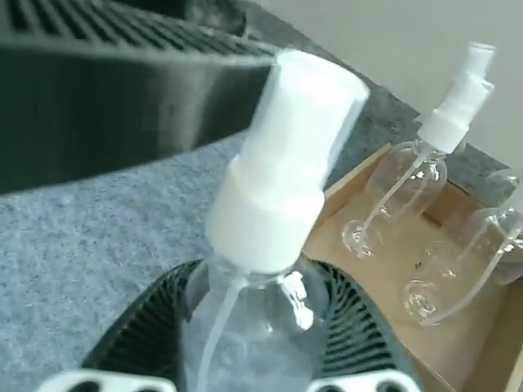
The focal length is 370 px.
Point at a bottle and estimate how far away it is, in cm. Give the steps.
Pixel: (407, 180)
Edge pixels: (395, 145), (442, 185)
Apparent span = √((442 − 395)² + (185 − 145)²) = 62 px
True span ≈ 3.8 cm
Depth = focal length × true span / apparent span = 370 × 3.8 / 62 = 22.7 cm
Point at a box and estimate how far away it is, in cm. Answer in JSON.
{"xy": [471, 353], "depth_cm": 25.0}
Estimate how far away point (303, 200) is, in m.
0.081
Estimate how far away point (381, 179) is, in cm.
24.4
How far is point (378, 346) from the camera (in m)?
0.081
